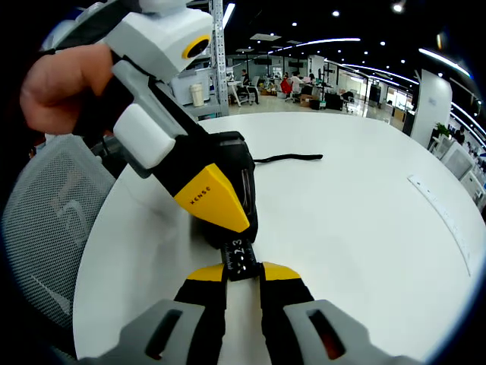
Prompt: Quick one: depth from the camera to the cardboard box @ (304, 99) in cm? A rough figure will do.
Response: about 374 centimeters

